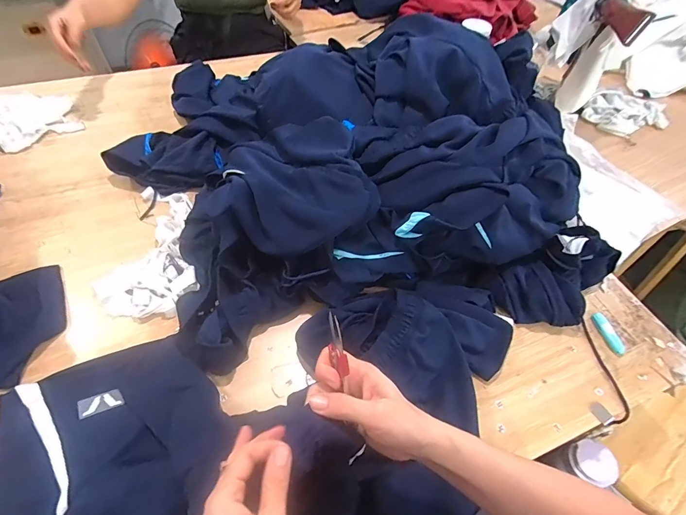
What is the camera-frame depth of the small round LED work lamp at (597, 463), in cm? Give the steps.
Opposite edges: (569, 462), (618, 462)
Real span across the view ≈ 7.5 cm
Apparent span = 618 - 569 = 49 px
Focal length ≈ 350 px
Depth = focal length · real span / apparent span = 350 · 7.5 / 49 = 53.6 cm
